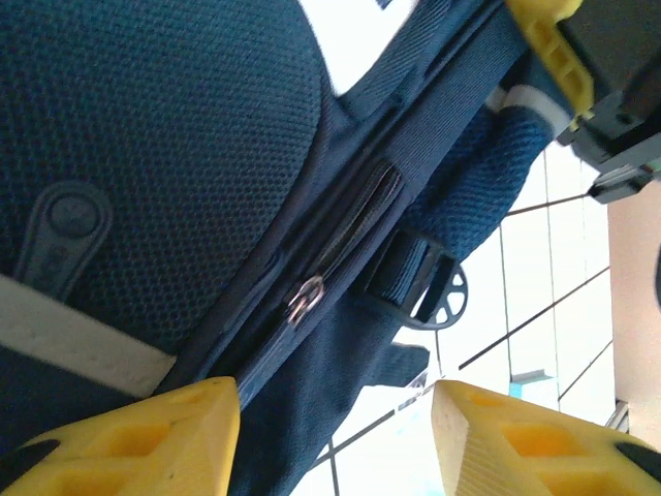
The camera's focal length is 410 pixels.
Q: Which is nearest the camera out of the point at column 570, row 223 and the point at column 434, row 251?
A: The point at column 434, row 251.
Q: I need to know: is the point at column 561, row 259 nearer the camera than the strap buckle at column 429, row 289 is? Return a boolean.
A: False
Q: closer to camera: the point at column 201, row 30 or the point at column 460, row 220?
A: The point at column 201, row 30.
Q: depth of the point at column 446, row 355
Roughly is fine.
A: Approx. 28 centimeters.
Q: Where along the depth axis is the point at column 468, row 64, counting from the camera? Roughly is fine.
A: Approx. 16 centimeters.
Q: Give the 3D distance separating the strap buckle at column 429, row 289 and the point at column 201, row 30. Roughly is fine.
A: Approx. 11 centimeters.
